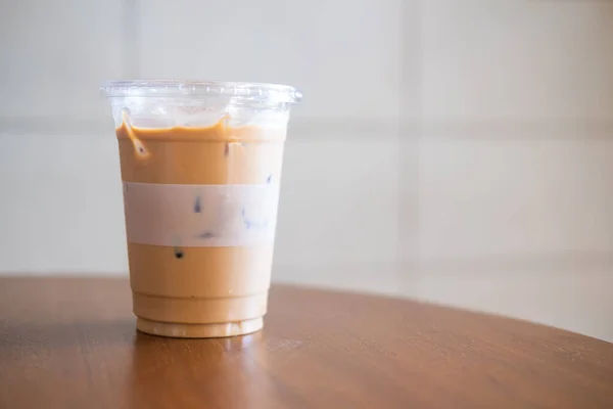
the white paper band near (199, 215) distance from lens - 62 cm.
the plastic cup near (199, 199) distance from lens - 62 cm.
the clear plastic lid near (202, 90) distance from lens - 62 cm.
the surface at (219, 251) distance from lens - 63 cm.
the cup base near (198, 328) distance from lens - 63 cm.
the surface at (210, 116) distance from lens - 62 cm.
